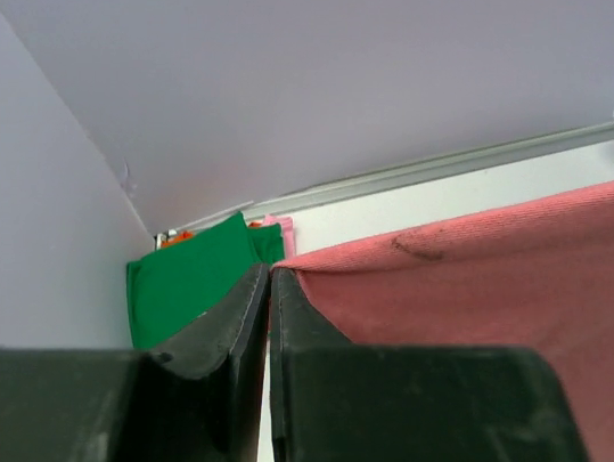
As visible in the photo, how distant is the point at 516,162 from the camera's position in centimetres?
83.5

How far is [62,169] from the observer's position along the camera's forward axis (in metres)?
0.612

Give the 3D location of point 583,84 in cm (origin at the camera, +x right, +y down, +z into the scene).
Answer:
(48.9, -25.8, 79.5)

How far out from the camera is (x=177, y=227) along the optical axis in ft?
2.937

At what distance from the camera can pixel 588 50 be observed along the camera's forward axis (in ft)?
2.426

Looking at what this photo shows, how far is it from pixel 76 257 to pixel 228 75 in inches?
13.45

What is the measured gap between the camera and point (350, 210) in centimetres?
83.0

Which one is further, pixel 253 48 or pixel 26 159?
pixel 253 48

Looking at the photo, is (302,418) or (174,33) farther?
(174,33)

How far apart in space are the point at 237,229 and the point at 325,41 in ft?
1.058

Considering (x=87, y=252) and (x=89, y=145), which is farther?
(x=89, y=145)

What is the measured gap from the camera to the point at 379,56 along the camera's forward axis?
0.682m

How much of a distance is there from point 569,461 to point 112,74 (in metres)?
0.712

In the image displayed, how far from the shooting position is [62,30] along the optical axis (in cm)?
56.9

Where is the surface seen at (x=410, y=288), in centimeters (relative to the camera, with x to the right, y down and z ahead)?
(3.6, 2.0, 15.7)

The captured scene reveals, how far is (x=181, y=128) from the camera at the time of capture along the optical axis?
2.363 feet

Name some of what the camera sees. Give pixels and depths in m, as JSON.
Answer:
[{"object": "red t-shirt", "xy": [498, 319], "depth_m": 0.173}, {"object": "pale pink t-shirt", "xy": [284, 231], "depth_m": 0.787}, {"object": "green t-shirt", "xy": [196, 285], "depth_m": 0.709}]

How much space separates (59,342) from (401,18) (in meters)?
0.630
